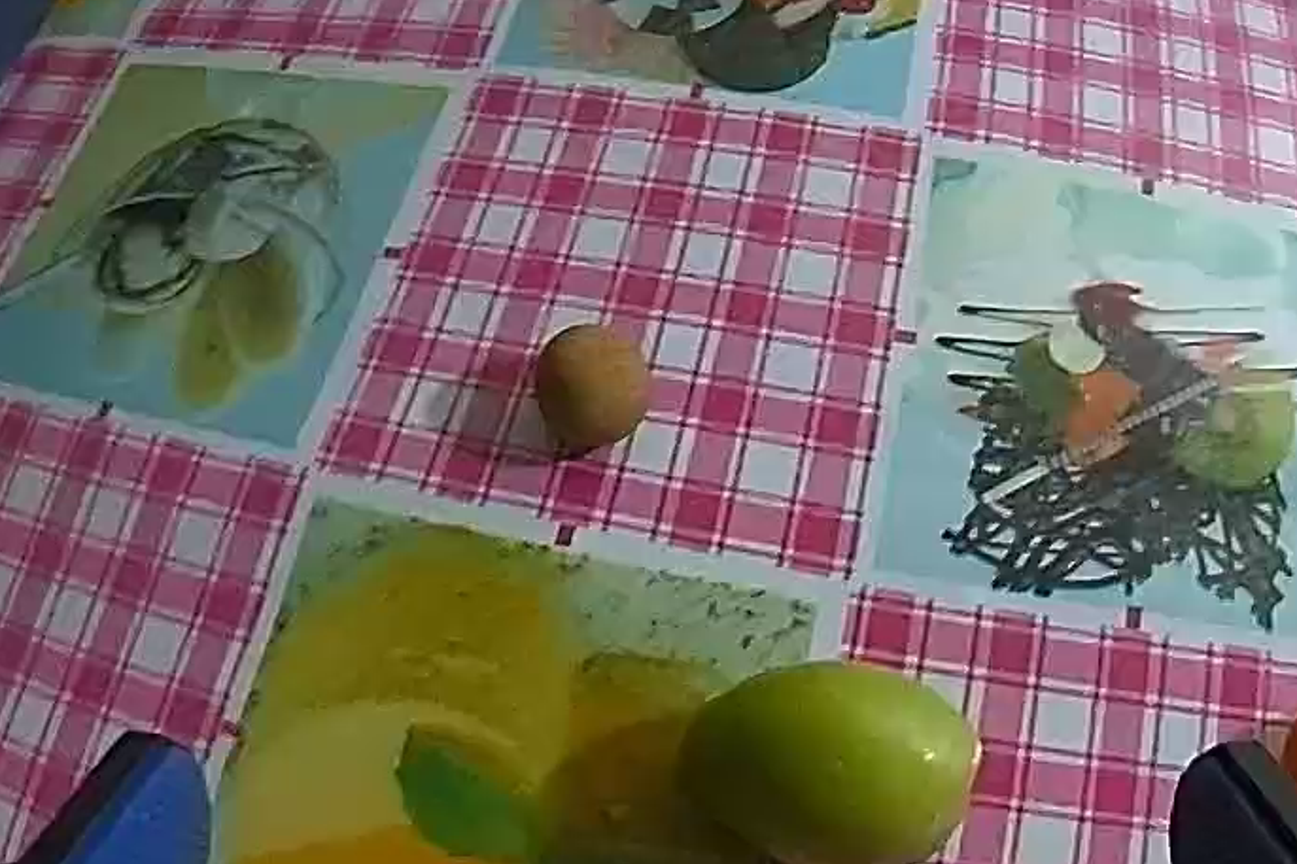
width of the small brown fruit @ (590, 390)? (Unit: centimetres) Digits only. 2.6
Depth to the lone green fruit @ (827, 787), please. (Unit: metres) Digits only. 0.189
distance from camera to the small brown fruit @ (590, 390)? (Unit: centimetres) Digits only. 24.2
